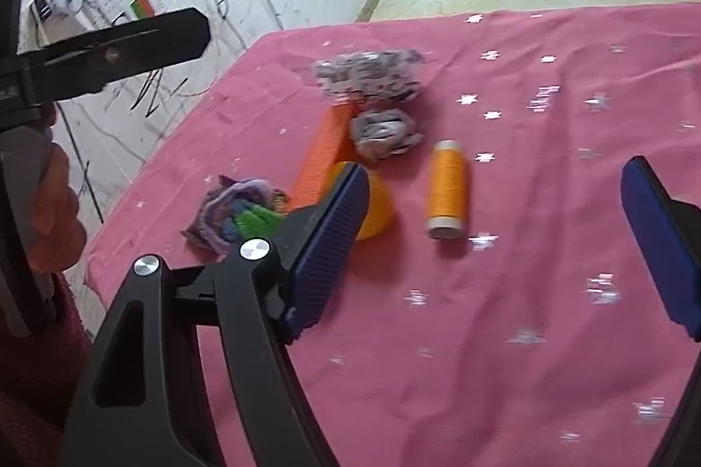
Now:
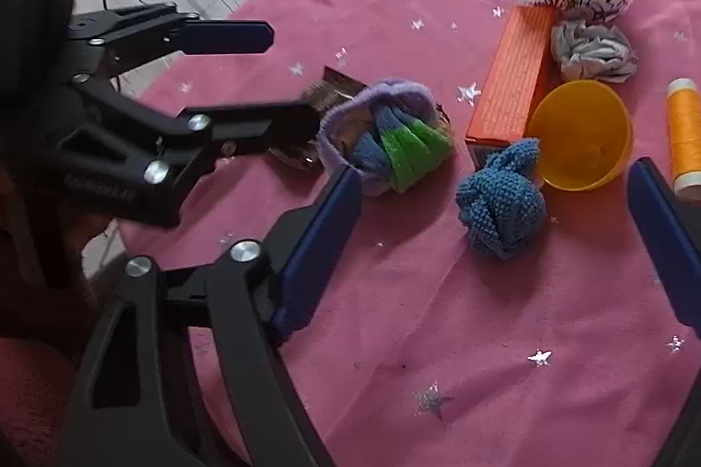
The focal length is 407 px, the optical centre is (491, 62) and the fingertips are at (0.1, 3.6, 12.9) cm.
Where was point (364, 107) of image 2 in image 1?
[227, 201]
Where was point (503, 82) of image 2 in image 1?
[311, 169]
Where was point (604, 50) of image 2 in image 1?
[381, 131]
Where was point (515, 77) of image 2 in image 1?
[318, 165]
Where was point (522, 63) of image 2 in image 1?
[325, 153]
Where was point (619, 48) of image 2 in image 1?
[394, 127]
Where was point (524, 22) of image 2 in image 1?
[334, 119]
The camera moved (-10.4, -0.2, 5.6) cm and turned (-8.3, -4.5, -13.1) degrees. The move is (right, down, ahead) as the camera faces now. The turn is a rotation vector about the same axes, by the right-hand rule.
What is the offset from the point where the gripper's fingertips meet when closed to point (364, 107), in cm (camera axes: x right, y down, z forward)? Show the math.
In image 1: (227, 201)
Lens distortion: too large to triangulate
Depth by eye ≈ 16.1 cm
Right of the camera ≈ -5.2 cm
Down from the camera ≈ 1.8 cm
From the fingertips = (right, down, depth) - fingertips = (-5.2, 1.8, 16.1) - (0.1, 3.6, 12.9) = (-5.3, -1.8, 3.2) cm
Between the fingers? no
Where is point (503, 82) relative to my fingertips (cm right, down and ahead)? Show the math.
In image 1: (311, 169)
Lens distortion: too large to triangulate
Depth by eye ≈ 18.0 cm
Right of the camera = (x - centre x) * depth / focal length = (503 - 491) * 18.0 / 407 = 0.5 cm
Down from the camera = (y - centre y) * depth / focal length = (82 - 62) * 18.0 / 407 = 0.9 cm
From the fingertips = (right, down, depth) - fingertips = (0.5, 0.9, 18.0) - (0.1, 3.6, 12.9) = (0.4, -2.7, 5.1) cm
Between the fingers? no
